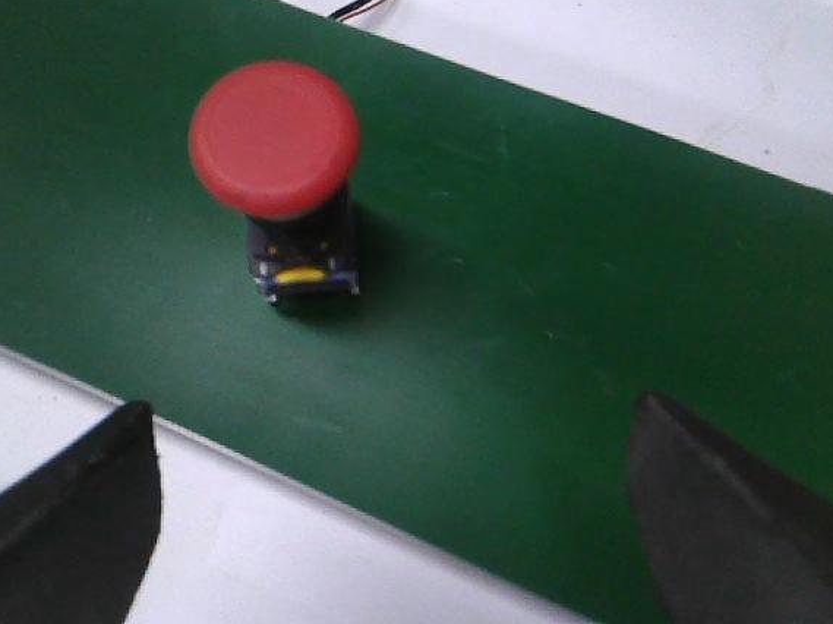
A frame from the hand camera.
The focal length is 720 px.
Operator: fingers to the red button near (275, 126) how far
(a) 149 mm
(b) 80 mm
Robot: b
